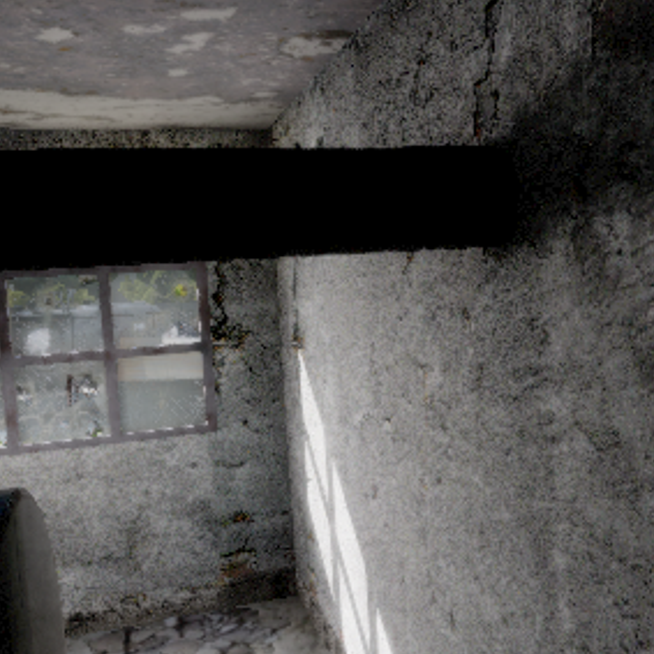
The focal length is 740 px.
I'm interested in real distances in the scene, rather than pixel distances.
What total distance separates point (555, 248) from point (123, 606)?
8.95 meters

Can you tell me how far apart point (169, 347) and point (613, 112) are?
816cm

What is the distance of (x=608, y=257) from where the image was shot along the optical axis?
131 inches

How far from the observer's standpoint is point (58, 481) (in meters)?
10.2

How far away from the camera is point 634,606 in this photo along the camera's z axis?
11.0ft

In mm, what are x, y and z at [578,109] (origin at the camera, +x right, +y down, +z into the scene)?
(1204, -1033, 3470)

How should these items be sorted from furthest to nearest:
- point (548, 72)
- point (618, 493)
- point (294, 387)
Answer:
point (294, 387) > point (548, 72) > point (618, 493)

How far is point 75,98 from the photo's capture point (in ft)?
27.6

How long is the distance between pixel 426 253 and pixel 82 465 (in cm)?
679

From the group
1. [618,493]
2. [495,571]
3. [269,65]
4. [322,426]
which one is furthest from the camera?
[322,426]

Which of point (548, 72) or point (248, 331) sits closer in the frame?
point (548, 72)

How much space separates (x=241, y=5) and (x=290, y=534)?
25.2 ft

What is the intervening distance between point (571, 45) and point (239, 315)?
7.70 m

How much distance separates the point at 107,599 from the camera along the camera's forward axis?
1044cm

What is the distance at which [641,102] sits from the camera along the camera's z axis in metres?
3.05

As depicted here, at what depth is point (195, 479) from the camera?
10658 millimetres

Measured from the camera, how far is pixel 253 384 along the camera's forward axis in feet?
35.4

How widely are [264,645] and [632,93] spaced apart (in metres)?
8.60

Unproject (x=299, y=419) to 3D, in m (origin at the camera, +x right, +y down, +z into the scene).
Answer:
(-0.36, 1.26, 10.08)

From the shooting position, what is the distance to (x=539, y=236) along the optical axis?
3.89 metres

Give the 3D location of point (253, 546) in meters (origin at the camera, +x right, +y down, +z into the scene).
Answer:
(-1.06, 3.23, 10.93)

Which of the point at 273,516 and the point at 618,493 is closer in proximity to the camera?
the point at 618,493

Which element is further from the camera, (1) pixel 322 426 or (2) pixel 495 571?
(1) pixel 322 426
